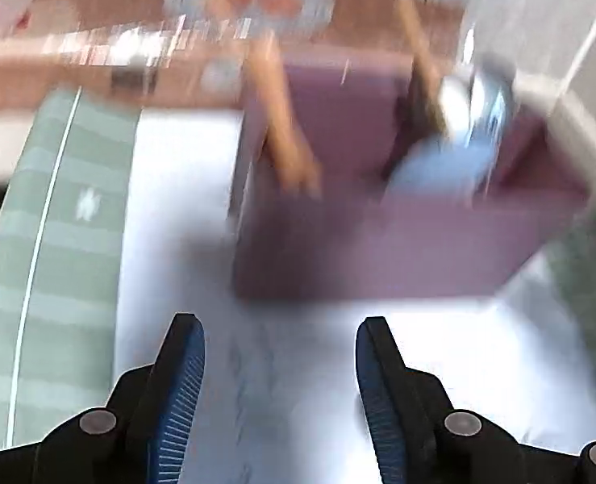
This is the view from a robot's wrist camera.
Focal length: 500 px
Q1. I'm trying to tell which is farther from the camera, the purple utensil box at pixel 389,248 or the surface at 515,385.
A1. The surface at 515,385

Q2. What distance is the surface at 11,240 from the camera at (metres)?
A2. 0.245 metres

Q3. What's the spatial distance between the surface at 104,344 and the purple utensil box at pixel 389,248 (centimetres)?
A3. 15.1 centimetres

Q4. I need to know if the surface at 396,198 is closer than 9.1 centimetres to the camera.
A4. No

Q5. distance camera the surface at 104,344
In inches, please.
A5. 9.4 inches

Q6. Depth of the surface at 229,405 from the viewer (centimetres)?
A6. 23.9 centimetres

